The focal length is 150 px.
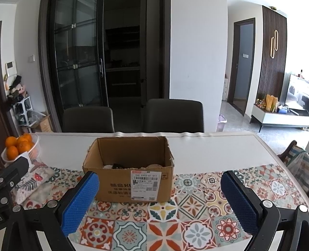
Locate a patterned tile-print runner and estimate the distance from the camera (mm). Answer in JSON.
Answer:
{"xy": [196, 207], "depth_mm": 397}

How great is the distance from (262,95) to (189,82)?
1.88 m

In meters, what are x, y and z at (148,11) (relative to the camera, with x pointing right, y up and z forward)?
(-0.087, 1.295, 1.327)

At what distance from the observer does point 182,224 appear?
0.35 m

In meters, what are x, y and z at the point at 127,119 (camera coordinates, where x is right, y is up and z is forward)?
(-0.484, 0.108, 2.615)

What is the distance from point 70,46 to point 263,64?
3045mm

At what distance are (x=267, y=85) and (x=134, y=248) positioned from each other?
310.8 cm

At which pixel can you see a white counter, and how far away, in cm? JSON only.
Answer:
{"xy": [218, 147], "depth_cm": 67.2}

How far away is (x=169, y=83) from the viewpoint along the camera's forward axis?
150.5 cm

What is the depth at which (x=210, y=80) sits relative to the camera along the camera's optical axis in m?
1.49

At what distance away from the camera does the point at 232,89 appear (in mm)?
3448

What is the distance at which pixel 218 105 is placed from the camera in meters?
1.62

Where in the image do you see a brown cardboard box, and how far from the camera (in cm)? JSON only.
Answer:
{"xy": [128, 180], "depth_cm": 36.3}

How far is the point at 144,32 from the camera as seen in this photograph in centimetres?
147.0

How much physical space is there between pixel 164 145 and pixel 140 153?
0.289ft

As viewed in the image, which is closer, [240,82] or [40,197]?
[40,197]

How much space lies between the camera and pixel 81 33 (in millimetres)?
1320

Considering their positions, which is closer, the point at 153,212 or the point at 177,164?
the point at 153,212

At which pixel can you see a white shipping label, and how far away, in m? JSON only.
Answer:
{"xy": [144, 185], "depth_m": 0.373}

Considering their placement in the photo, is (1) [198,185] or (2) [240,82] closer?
(1) [198,185]

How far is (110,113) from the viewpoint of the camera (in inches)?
32.77
